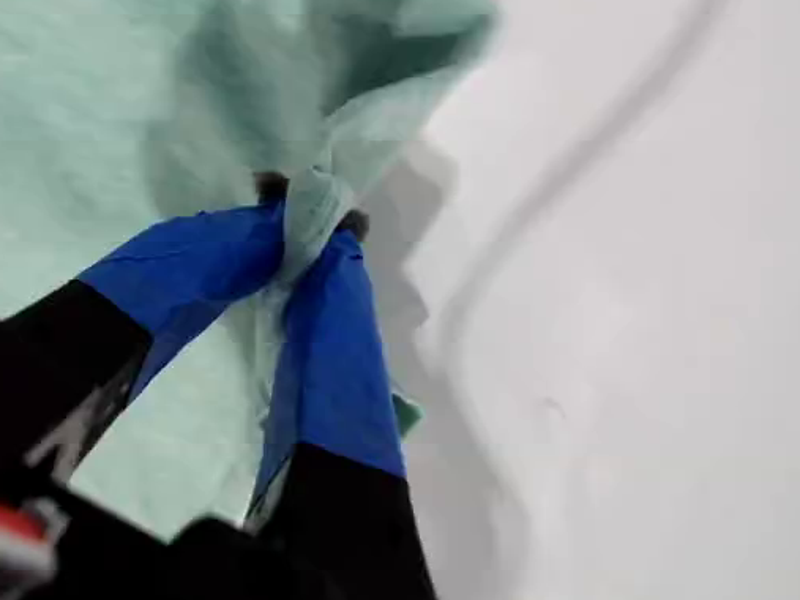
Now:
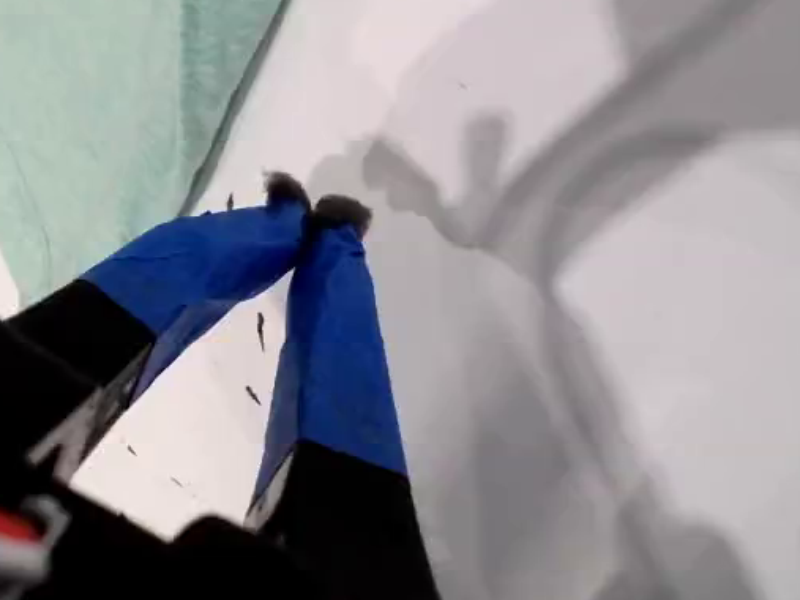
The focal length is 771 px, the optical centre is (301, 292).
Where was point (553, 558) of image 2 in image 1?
out of view
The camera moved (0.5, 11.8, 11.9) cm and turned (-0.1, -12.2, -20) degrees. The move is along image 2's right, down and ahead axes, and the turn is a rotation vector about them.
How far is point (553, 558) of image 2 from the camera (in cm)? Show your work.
In image 1: out of view, so can't triangulate
Depth ~ 18.2 cm
